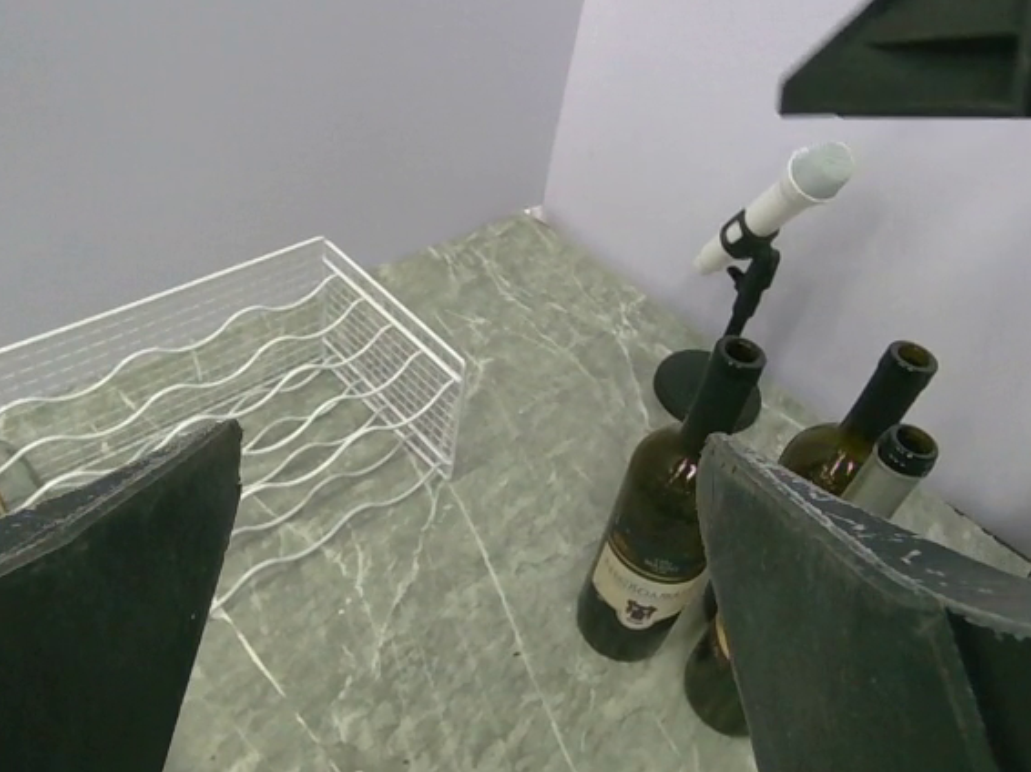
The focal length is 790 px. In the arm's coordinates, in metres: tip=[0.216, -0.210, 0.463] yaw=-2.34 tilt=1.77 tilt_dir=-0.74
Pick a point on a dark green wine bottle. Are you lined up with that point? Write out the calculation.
Dark green wine bottle: at (647, 565)
Going straight down, the gripper lands: below the picture
Gap right in the picture ≈ 0.151 m
Gap up in the picture ≈ 0.210 m
Picture right, in the arm's axes = (cos(yaw), sin(yaw)) = (cos(-2.34), sin(-2.34)) = (-0.696, -0.718)
Picture up, in the arm's axes = (-sin(yaw), cos(yaw)) = (0.718, -0.696)
Move = gap right × picture right + gap up × picture up = 0.151 × (-0.696, -0.718) + 0.210 × (0.718, -0.696) = (0.046, -0.255) m
New position = tip + move = (0.216, -0.210) + (0.046, -0.255) = (0.262, -0.465) m
Length of the move = √(0.046² + (-0.255)²) = 0.259 m
Lined up (within 0.02 m)? 0.259 ≥ 0.02, so no
